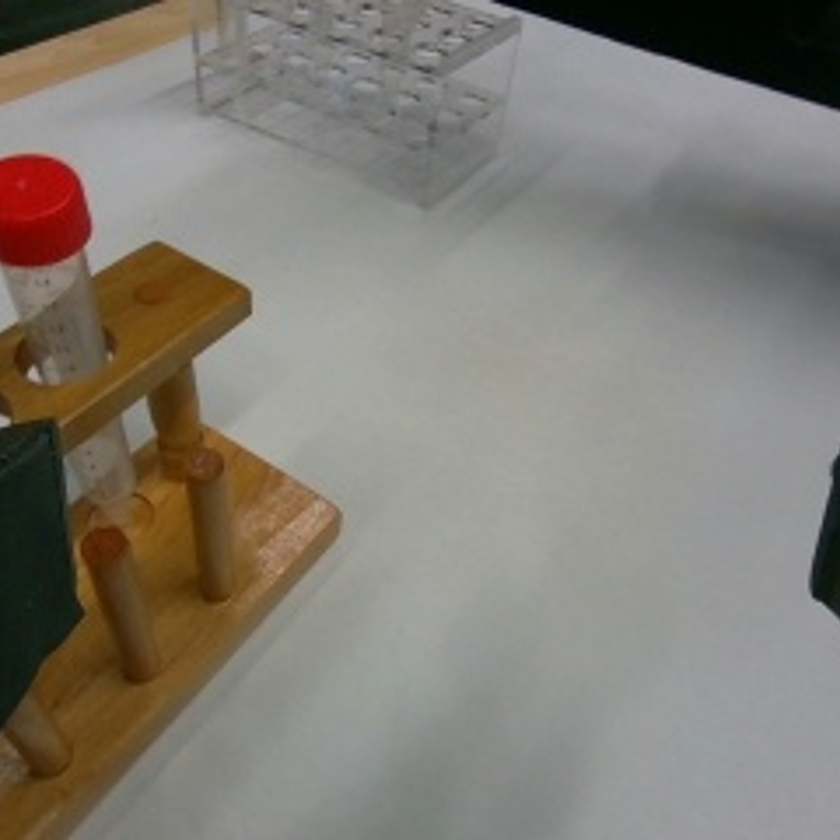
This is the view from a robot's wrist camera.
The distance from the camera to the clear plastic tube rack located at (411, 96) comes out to thirty-five centimetres.
